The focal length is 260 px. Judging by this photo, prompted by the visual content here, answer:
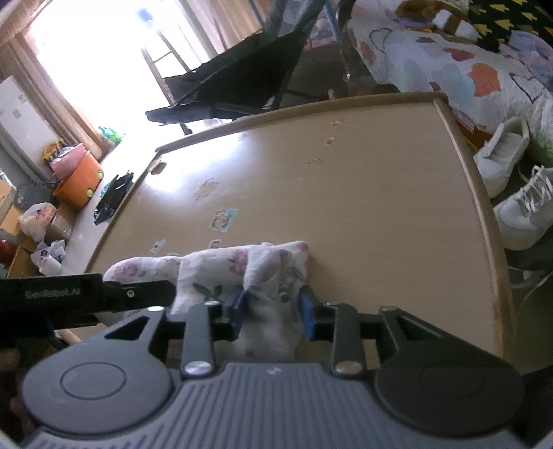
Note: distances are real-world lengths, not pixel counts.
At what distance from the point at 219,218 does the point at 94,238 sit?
5.179 feet

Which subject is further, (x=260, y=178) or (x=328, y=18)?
(x=328, y=18)

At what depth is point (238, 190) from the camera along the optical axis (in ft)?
0.891

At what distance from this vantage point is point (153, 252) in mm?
269

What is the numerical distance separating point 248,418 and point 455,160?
249 millimetres

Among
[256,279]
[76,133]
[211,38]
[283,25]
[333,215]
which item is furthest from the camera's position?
[76,133]

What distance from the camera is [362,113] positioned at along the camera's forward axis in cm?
27.6

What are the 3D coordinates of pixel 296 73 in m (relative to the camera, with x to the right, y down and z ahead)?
(0.116, -0.823, 1.137)

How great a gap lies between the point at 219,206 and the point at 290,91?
46.45 inches

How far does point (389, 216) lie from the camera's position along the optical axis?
184 mm

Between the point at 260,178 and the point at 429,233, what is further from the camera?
the point at 260,178

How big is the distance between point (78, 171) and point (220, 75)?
1868 millimetres

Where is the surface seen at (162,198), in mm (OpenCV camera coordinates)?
(-153, -49, 331)

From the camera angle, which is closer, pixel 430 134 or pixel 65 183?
pixel 430 134

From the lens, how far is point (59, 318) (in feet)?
0.323

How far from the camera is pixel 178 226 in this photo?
27.7cm

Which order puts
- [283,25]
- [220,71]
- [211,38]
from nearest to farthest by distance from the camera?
[220,71] → [283,25] → [211,38]

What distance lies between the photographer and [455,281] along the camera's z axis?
136 mm

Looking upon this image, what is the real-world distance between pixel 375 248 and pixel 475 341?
98mm

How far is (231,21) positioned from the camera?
183.3 centimetres

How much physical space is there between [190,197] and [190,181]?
0.034 metres

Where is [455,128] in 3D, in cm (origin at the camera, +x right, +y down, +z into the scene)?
(18.9, -10.9, 20.1)

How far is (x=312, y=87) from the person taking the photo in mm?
1178
